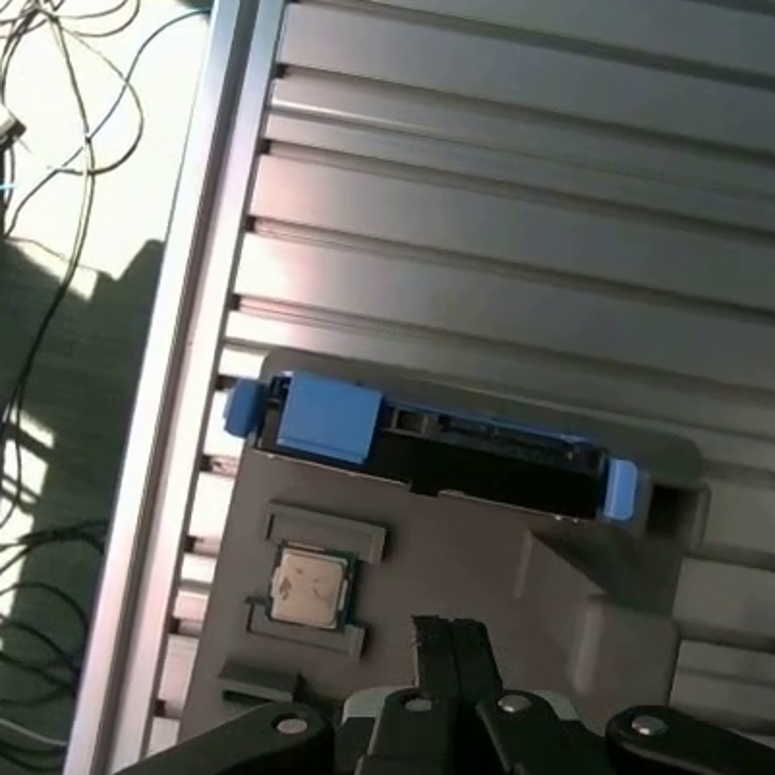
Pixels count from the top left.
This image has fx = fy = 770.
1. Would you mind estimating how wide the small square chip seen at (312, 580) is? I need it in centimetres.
Close to 3.5 centimetres.
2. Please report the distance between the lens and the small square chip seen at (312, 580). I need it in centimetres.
35.0 centimetres.
